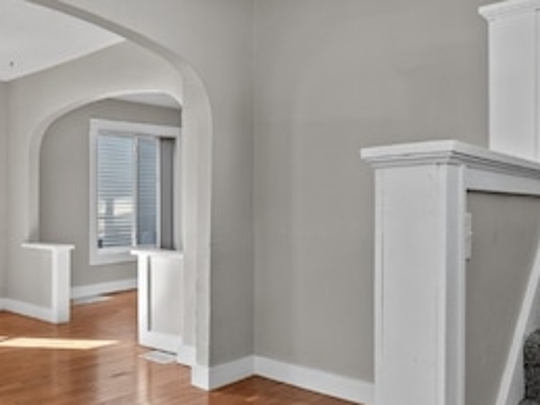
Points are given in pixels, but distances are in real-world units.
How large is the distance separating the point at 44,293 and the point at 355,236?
3504mm

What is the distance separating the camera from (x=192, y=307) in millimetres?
3863

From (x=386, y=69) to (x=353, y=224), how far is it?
932 millimetres

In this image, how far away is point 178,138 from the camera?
319 inches

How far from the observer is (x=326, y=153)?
3.63 m

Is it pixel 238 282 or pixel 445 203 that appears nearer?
pixel 445 203

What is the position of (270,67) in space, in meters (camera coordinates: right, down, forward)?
(-0.03, -0.93, 3.90)

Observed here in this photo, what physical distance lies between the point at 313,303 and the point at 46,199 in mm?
4053

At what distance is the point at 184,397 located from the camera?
341 centimetres

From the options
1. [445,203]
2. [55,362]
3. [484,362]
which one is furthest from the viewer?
[55,362]

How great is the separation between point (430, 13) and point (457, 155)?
2.18 metres

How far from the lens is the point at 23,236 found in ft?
18.9

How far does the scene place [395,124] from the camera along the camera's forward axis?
133 inches

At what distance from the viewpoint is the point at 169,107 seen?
7.83 meters

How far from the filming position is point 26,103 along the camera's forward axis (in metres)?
5.71

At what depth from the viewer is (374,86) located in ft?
11.4

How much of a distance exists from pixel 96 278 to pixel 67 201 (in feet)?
3.57

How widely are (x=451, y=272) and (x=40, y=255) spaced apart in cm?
500

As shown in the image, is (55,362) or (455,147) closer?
(455,147)

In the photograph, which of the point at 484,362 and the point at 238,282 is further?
the point at 238,282

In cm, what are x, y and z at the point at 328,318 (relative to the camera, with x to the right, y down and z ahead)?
(34, 73, 360)

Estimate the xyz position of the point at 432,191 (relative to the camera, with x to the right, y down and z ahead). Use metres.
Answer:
(0.36, -0.02, 1.33)

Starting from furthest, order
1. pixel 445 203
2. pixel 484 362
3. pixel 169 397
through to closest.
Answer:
pixel 169 397, pixel 484 362, pixel 445 203
